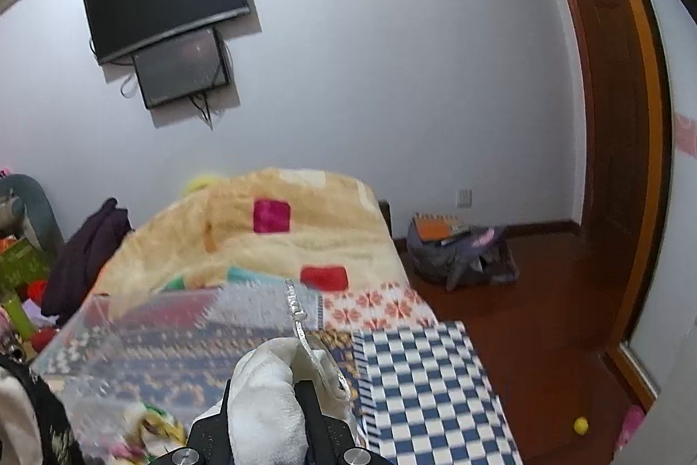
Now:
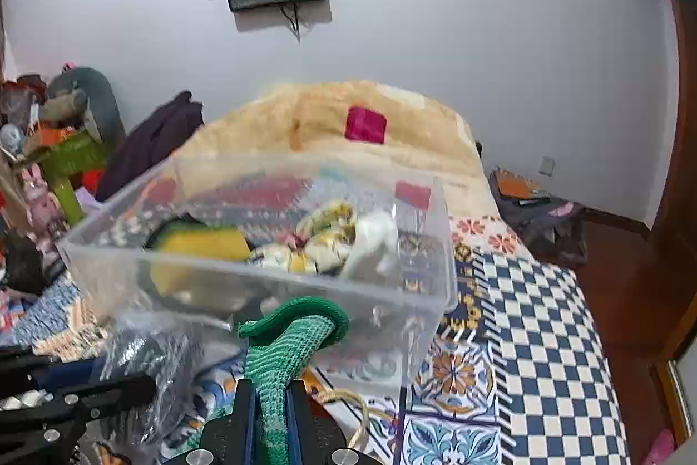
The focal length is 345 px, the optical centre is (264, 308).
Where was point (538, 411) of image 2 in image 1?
out of view
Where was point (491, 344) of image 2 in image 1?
[366, 418]
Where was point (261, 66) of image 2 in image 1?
[180, 159]
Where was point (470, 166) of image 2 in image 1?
[374, 232]
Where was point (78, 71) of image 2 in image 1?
[13, 177]
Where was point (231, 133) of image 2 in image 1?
[153, 241]
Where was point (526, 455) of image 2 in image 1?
out of view
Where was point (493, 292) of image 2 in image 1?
[371, 370]
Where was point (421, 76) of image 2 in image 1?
[330, 142]
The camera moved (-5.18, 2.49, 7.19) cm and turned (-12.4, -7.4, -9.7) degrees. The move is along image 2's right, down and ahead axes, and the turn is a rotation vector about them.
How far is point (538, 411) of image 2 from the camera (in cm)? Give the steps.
Match in image 1: out of view, so can't triangulate
Depth by eye ≈ 16.3 cm
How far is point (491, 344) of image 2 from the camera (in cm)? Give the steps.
Match in image 1: (366, 418)
Lens distortion: too large to triangulate
Depth by eye ≈ 20.7 cm
